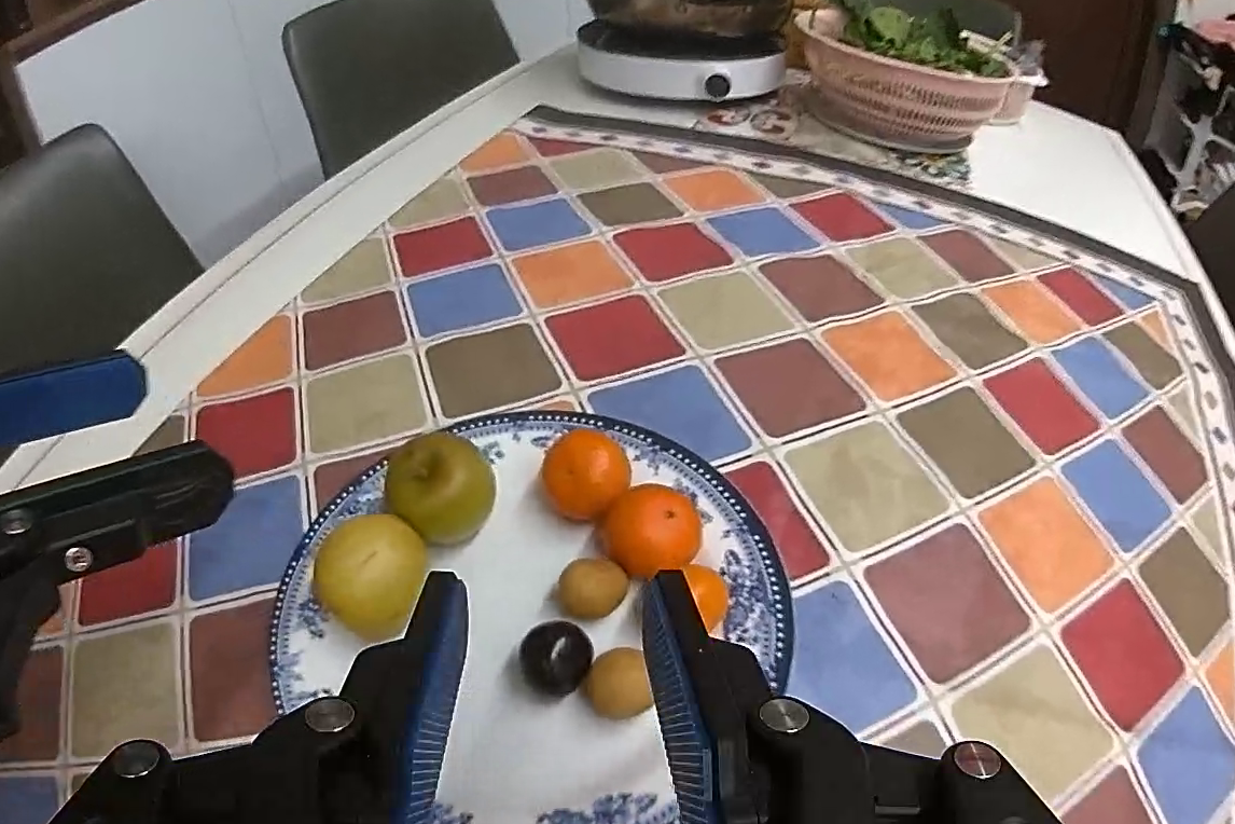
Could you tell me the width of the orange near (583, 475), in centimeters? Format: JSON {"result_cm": 3.8}
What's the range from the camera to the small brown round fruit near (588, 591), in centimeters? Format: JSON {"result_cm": 25.4}
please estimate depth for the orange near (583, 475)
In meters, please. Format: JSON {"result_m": 0.283}
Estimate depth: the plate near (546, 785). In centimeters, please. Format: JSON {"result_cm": 21.7}
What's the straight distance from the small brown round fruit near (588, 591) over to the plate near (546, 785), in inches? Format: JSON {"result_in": 3.1}
